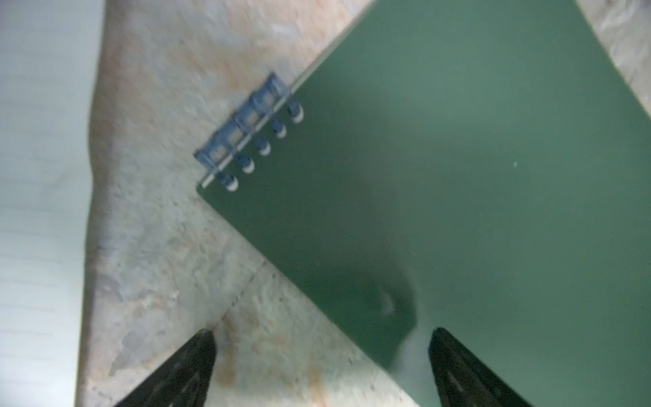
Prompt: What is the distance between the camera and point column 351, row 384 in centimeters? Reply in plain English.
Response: Close to 10.7 cm.

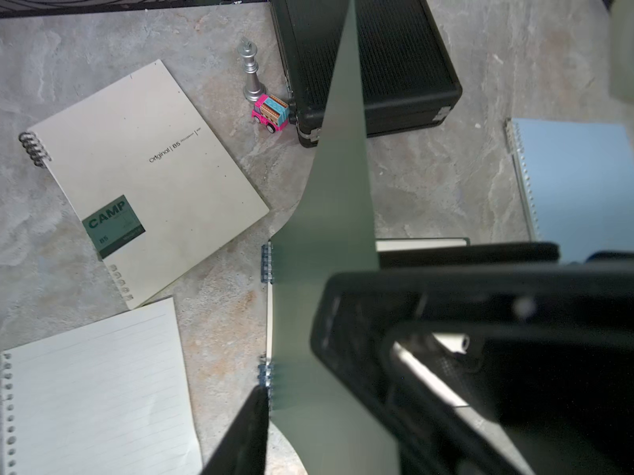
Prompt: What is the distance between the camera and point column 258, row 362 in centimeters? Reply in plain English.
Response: Close to 29.4 cm.

